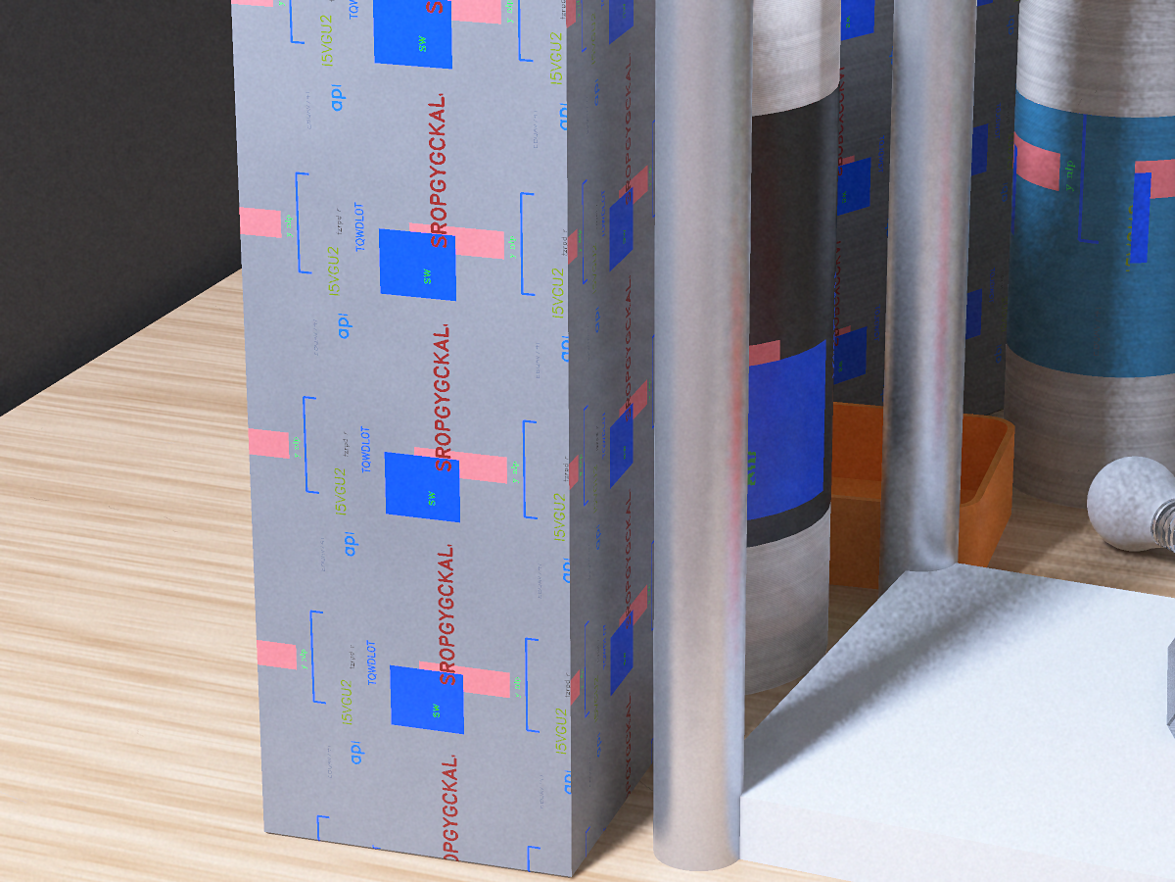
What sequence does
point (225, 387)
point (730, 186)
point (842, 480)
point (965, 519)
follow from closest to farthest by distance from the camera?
point (730, 186), point (965, 519), point (842, 480), point (225, 387)

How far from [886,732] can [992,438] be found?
192 millimetres

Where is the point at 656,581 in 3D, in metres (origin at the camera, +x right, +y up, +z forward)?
(0.015, -0.031, 0.800)

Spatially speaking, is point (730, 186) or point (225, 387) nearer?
point (730, 186)

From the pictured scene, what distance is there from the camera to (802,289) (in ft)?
2.88

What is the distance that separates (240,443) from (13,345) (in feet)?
0.30

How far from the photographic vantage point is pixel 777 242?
868 mm

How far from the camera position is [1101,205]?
0.99 metres

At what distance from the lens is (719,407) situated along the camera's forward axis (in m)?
0.78

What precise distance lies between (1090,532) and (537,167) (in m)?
0.30

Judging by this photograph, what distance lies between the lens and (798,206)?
0.87m

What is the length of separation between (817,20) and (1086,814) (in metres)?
0.20

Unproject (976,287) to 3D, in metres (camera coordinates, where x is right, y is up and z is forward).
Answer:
(0.116, 0.046, 1.076)

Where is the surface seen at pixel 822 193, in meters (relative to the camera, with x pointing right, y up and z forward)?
(0.057, 0.060, 0.878)

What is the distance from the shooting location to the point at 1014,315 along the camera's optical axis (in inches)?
40.36

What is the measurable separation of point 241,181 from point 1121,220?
30.7 cm

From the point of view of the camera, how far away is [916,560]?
3.080 feet

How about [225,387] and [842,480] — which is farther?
[225,387]

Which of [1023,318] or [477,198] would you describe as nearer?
[477,198]

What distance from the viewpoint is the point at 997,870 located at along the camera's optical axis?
2.610 feet

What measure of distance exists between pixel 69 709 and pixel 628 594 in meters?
0.16

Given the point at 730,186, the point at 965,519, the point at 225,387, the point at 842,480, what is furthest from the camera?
the point at 225,387

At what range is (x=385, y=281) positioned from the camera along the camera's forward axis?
2.549ft
